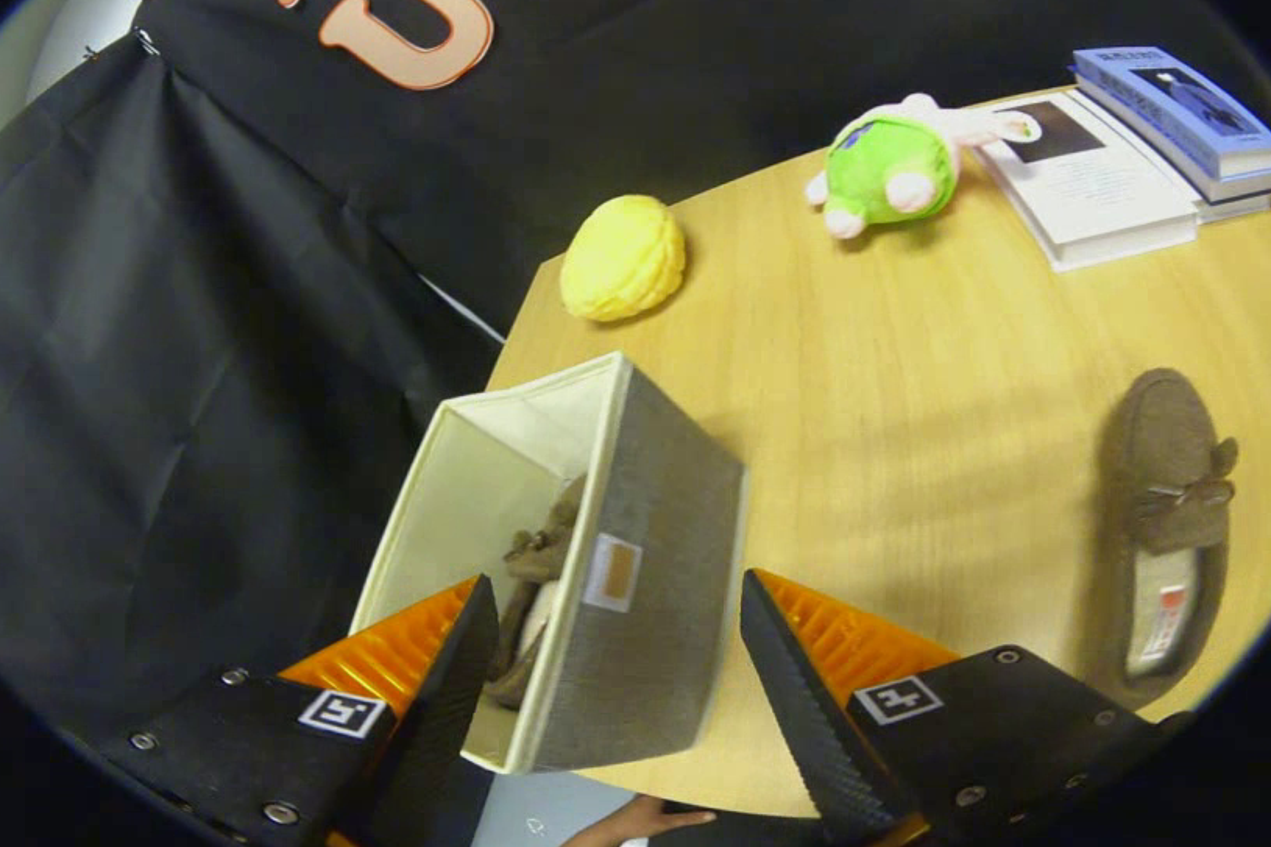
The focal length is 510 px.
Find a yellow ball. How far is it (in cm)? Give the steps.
Location: (623, 256)
Opposite edges: (558, 271), (687, 246)
Span in the image = sqrt((687 - 558)^2 + (271 - 246)^2) = 131 px
True span: about 15.3 cm
Distance = focal length * true span / span in the image = 510 * 15.3 / 131 = 59.6 cm
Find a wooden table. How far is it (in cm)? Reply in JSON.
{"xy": [927, 414], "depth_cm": 31.6}
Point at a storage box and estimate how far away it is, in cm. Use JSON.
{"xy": [599, 570], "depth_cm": 21.4}
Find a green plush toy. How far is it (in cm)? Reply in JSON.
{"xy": [895, 169], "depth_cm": 33.8}
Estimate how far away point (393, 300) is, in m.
1.023
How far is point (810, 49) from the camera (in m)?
0.506
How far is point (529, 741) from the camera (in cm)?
15.4
